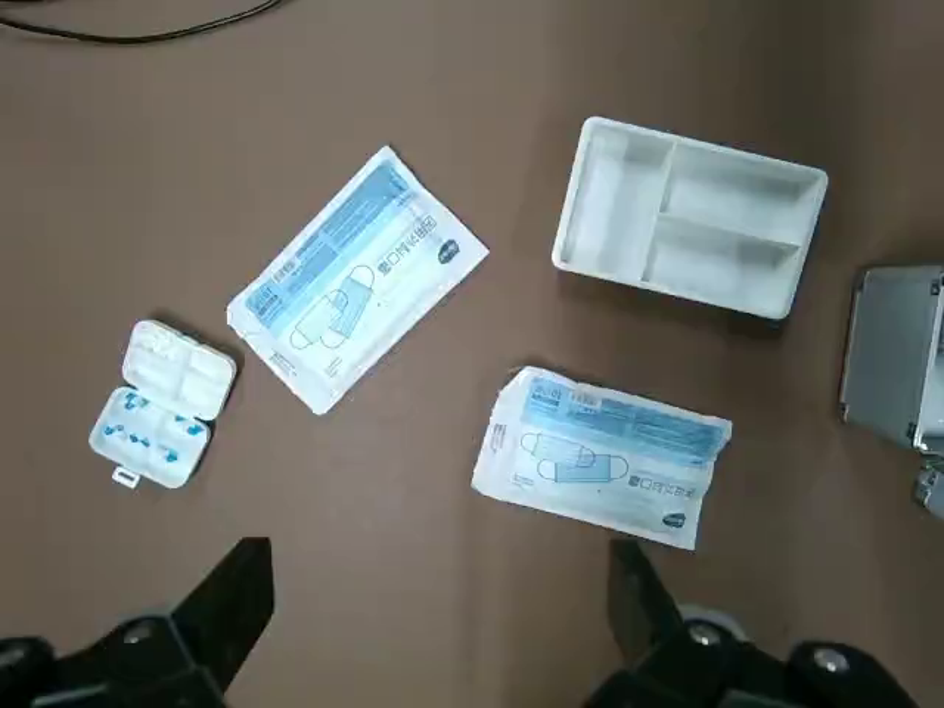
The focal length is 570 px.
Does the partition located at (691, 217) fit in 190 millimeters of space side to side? yep
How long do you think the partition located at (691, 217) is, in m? 0.24 meters
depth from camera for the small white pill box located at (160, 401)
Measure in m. 0.60 meters
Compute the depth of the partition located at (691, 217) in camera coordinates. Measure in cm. 57 centimeters
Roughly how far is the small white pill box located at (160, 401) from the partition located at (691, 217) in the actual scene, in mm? 579 millimeters
